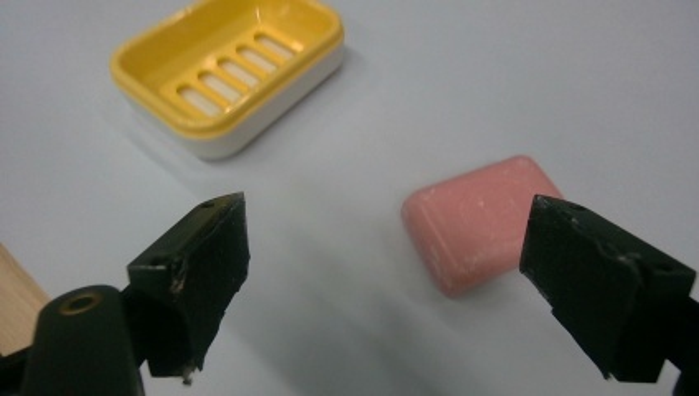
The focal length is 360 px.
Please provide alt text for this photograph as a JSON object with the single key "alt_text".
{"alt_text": "A pink bar of soap and a yellow and white slotted dish on a pale surface, seen between two black gripper fingers."}
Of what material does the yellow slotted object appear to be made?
Plastic
Which of the two, pixel (427, 172) or pixel (361, 363), is further from the camera?
pixel (427, 172)
what depth is the pink soap bar at (477, 218) at
In millimetres, please.
172 millimetres
Need depth of the yellow soap dish at (231, 70) from the camera. In millimetres, please.
240 millimetres
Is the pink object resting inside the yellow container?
No, it is not.
Would you say pixel (525, 119) is behind pixel (122, 218), depth-wise, from the camera's view?
yep
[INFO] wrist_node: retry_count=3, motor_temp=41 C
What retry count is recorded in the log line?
3
